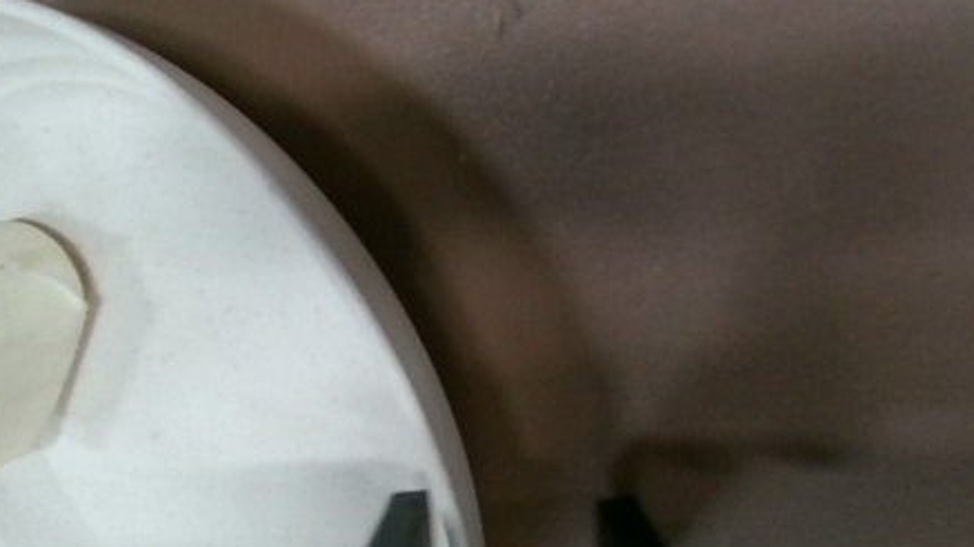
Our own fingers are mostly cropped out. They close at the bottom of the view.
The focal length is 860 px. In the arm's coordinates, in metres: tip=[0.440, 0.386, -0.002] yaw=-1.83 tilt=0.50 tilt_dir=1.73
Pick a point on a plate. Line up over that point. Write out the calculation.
Plate: at (254, 399)
Spot straight below the gripper: (522, 539)
Offset right in the picture: about -0.057 m
Offset up in the picture: about 0.021 m
Picture right, in the arm's axes = (cos(yaw), sin(yaw)) = (cos(-1.83), sin(-1.83)) = (-0.256, -0.967)
Picture up, in the arm's axes = (-sin(yaw), cos(yaw)) = (0.967, -0.256)
Move = offset right * picture right + offset up * picture up = -0.057 * (-0.256, -0.967) + 0.021 * (0.967, -0.256) = (0.035, 0.050) m
Goal = tip + move = (0.440, 0.386) + (0.035, 0.050) = (0.475, 0.436) m
Distance to move = sqrt(0.035^2 + 0.050^2) = 0.061 m
Lined up before the move (within 0.02 m)? 0.061 >= 0.02, so no
